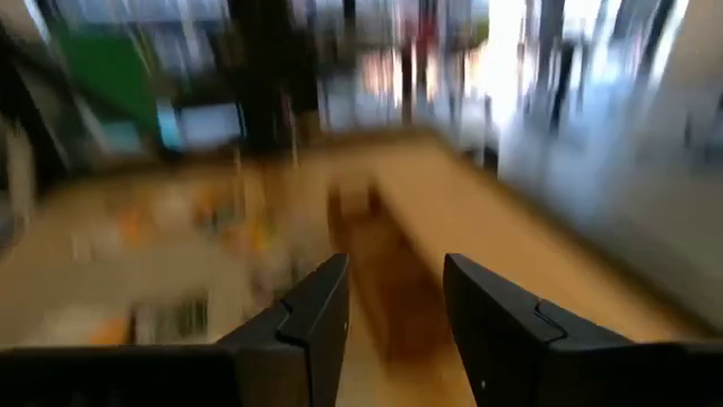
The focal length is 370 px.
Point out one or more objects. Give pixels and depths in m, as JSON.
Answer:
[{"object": "box", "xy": [389, 270], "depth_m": 0.376}]

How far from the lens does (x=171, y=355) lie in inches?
1.34

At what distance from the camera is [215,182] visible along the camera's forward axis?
619 millimetres

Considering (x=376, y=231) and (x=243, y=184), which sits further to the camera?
(x=243, y=184)

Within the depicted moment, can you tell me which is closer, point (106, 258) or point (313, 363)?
point (313, 363)

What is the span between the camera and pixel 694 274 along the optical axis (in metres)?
1.688

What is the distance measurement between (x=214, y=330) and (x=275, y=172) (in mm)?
343

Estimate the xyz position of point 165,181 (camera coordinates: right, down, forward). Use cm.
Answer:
(-35.0, -4.0, 62.6)

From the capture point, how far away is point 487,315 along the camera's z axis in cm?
7.8

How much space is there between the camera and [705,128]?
9.673 ft

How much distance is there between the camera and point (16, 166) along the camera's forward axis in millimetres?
546

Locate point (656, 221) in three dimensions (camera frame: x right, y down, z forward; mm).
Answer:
(1616, 92, 2042)

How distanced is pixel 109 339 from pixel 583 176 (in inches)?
108.61

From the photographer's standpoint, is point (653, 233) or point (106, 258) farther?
point (653, 233)

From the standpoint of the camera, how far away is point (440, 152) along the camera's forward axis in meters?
0.715

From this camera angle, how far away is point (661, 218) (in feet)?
6.762

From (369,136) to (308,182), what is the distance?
0.713 ft

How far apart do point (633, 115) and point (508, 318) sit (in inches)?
154.81
